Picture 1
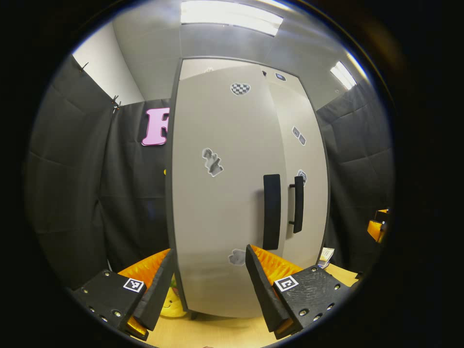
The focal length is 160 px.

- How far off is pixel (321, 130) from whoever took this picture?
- 46.0 centimeters
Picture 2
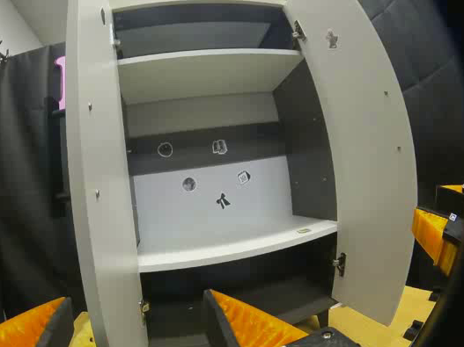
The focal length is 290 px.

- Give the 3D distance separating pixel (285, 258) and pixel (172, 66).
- 61.6 centimeters
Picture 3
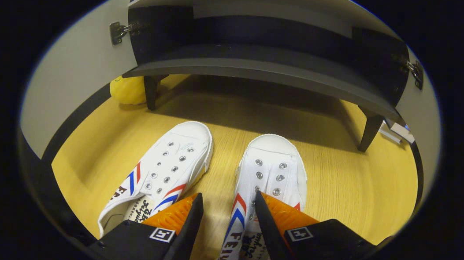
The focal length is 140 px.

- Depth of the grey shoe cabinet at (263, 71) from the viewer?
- 13.2 centimeters
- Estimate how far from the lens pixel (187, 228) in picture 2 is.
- 73.3 centimeters
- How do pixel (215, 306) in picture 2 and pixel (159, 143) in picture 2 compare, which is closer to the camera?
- pixel (215, 306) in picture 2
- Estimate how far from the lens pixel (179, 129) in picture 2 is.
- 74.2 centimeters
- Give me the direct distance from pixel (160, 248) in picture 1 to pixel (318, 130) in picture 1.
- 118.9 centimeters
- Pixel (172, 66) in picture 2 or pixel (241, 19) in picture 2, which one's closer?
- pixel (172, 66) in picture 2
